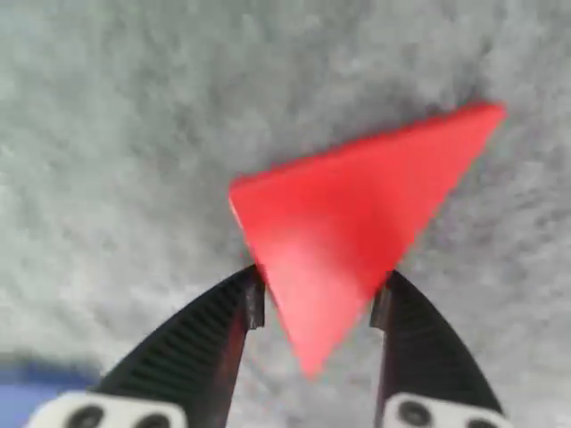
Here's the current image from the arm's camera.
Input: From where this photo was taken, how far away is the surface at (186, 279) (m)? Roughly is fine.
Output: 0.13
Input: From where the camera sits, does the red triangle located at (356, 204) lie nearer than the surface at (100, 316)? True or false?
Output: True.
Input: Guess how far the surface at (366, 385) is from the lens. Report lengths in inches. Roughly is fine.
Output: 6
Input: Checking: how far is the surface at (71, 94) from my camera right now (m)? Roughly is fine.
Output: 0.11
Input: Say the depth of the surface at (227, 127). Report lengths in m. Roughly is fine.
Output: 0.11
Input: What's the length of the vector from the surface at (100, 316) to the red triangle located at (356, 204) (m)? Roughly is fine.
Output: 0.10
